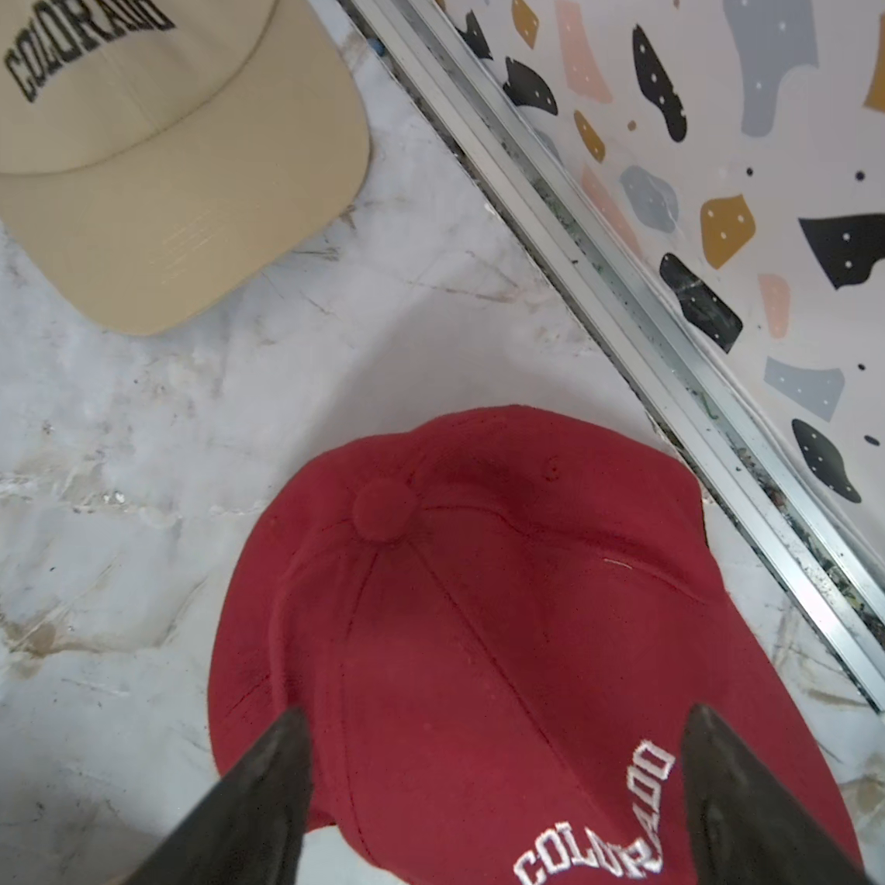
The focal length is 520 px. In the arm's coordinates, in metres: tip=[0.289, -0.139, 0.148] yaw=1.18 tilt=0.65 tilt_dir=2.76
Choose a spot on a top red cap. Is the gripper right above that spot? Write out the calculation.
Top red cap: at (480, 600)
Spot straight below the gripper: (502, 676)
Offset right in the picture: about -0.006 m
Offset up in the picture: about 0.018 m
Picture right, in the arm's axes = (cos(yaw), sin(yaw)) = (cos(1.18), sin(1.18)) = (0.381, 0.925)
Picture up, in the arm's axes = (-sin(yaw), cos(yaw)) = (-0.925, 0.381)
Move = offset right * picture right + offset up * picture up = -0.006 * (0.381, 0.925) + 0.018 * (-0.925, 0.381) = (-0.019, 0.001) m
Target = tip + move = (0.289, -0.139) + (-0.019, 0.001) = (0.270, -0.138) m
Distance to move = sqrt((-0.019)^2 + 0.001^2) = 0.019 m
Lined up (within 0.02 m)? 0.019 < 0.02, so yes
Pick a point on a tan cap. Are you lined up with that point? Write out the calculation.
Tan cap: at (143, 112)
Spot straight below the gripper: (502, 676)
Offset right in the picture: about -0.154 m
Offset up in the picture: about 0.201 m
Picture right, in the arm's axes = (cos(yaw), sin(yaw)) = (cos(1.18), sin(1.18)) = (0.381, 0.925)
Picture up, in the arm's axes = (-sin(yaw), cos(yaw)) = (-0.925, 0.381)
Move = offset right * picture right + offset up * picture up = -0.154 * (0.381, 0.925) + 0.201 * (-0.925, 0.381) = (-0.245, -0.066) m
Target = tip + move = (0.289, -0.139) + (-0.245, -0.066) = (0.044, -0.205) m
Distance to move = sqrt((-0.245)^2 + (-0.066)^2) = 0.254 m
Lined up (within 0.02 m)? 0.254 >= 0.02, so no
